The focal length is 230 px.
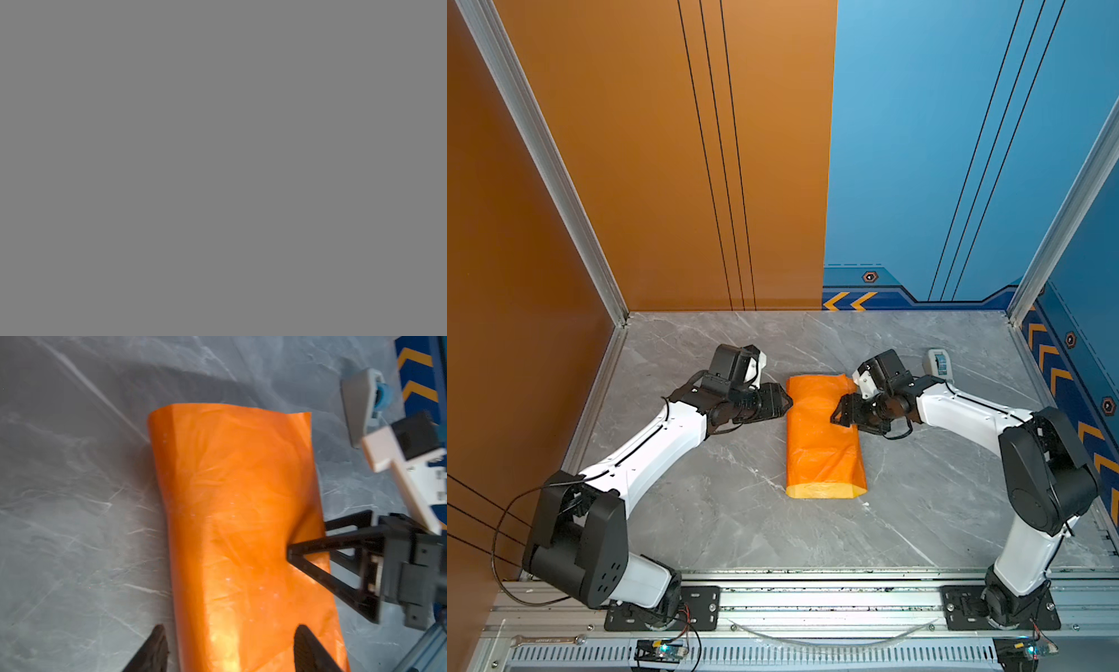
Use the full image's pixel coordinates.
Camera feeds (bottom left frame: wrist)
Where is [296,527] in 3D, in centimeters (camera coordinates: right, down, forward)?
(6.9, 2.1, 21.6)

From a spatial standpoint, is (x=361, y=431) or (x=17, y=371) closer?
(x=17, y=371)

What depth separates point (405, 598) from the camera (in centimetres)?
15.7

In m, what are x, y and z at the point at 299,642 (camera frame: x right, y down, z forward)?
(0.029, 0.050, 0.088)

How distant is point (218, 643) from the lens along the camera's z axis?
16.7cm

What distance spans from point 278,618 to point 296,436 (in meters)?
0.159

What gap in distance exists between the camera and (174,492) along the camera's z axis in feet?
0.560

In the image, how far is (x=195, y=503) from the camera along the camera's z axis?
0.561 ft

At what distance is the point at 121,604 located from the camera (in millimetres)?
203

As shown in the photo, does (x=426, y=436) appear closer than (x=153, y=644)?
No

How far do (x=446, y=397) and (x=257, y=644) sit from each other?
713mm

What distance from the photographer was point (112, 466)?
0.210 metres

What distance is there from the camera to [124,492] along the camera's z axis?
213mm

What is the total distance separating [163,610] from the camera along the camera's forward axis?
22.1cm

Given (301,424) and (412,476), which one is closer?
(412,476)

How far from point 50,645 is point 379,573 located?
24.7 cm

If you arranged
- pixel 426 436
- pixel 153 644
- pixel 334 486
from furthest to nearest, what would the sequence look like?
1. pixel 334 486
2. pixel 426 436
3. pixel 153 644

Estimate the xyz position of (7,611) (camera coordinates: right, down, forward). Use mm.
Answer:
(-151, 70, 168)

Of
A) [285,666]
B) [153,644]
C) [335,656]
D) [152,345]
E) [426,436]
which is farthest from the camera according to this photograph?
[152,345]

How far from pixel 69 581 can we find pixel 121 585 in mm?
38

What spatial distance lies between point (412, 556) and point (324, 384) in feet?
1.065

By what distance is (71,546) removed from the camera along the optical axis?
0.190 meters

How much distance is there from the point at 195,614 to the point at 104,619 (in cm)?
8.6
